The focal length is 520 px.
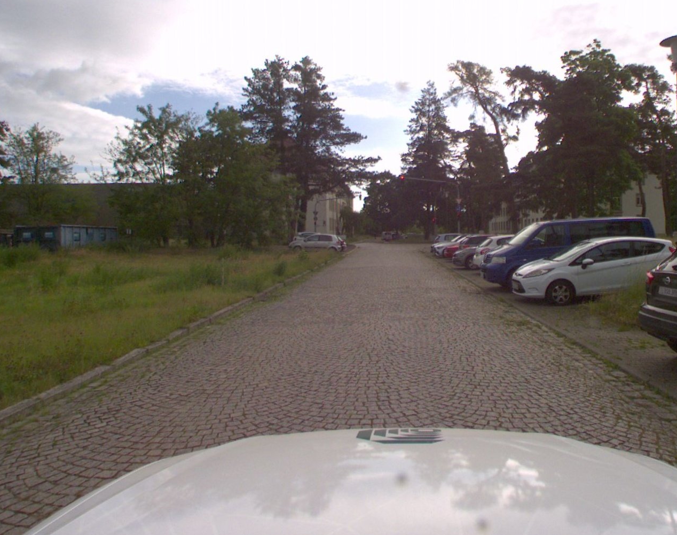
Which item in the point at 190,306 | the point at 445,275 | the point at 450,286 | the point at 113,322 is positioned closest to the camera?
the point at 113,322

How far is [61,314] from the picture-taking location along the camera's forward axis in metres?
10.2

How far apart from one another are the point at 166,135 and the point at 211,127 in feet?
10.9

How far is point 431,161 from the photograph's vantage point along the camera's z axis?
247 feet

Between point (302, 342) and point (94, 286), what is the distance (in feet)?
29.3

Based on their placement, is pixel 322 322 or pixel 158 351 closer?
pixel 158 351

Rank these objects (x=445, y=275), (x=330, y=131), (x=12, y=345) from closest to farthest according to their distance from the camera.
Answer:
(x=12, y=345), (x=445, y=275), (x=330, y=131)

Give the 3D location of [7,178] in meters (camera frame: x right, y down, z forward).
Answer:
(-39.50, -10.83, 66.69)

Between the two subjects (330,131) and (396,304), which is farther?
(330,131)

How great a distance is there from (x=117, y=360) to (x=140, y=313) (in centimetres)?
338

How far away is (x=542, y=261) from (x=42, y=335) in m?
9.88

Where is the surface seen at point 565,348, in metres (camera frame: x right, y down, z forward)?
(3.22, 1.12, 7.09)

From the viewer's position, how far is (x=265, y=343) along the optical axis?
7.62 m

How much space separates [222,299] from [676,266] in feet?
29.9

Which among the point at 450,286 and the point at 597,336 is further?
the point at 450,286

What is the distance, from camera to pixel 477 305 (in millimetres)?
11290

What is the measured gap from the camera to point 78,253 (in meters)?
28.6

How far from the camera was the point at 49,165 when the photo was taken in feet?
214

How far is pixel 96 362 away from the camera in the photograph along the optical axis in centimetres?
654

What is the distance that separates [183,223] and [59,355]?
31.9m

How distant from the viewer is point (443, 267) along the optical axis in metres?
23.8

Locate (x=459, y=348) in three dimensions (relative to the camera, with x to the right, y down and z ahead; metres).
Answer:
(1.61, 1.04, 6.73)

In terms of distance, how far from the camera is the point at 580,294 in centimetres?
1109
